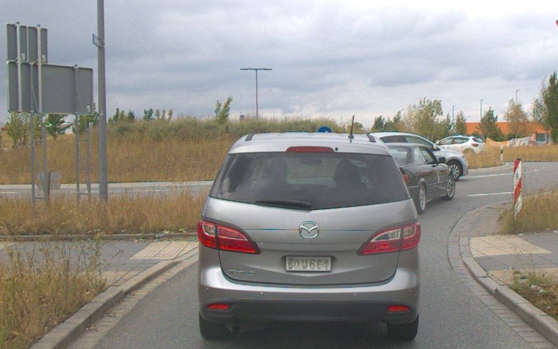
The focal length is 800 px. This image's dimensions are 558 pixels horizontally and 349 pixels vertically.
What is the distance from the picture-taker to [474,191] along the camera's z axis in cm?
1997

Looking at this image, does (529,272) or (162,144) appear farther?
(162,144)

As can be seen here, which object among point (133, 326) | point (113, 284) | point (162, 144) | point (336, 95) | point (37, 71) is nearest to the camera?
point (133, 326)

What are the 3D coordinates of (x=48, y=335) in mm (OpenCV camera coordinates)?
(-1726, 1148, 6096)

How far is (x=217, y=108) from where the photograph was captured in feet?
116

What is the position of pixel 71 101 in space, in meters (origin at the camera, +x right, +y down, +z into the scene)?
(-4.04, -1.36, 15.69)

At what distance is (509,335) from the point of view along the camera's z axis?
6395 mm

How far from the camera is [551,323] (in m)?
6.42

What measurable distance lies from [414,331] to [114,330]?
2570 millimetres

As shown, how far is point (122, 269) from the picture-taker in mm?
9524

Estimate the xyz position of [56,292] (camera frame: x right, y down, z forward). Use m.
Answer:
(-1.93, 0.97, 7.05)

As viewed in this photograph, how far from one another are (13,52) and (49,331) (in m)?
9.64

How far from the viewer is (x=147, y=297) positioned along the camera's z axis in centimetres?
817

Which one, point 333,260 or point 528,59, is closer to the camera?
point 333,260

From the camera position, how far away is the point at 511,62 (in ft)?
49.4

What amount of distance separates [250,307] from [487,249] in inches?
246

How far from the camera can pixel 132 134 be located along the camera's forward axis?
32966 millimetres

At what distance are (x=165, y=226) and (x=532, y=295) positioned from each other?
6870 mm

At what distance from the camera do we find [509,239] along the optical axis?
1201 cm

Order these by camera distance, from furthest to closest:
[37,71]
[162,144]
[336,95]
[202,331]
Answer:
[162,144] > [336,95] > [37,71] > [202,331]

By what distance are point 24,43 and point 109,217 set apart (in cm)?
395

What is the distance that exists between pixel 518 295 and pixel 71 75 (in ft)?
35.0

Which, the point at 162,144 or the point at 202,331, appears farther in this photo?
the point at 162,144
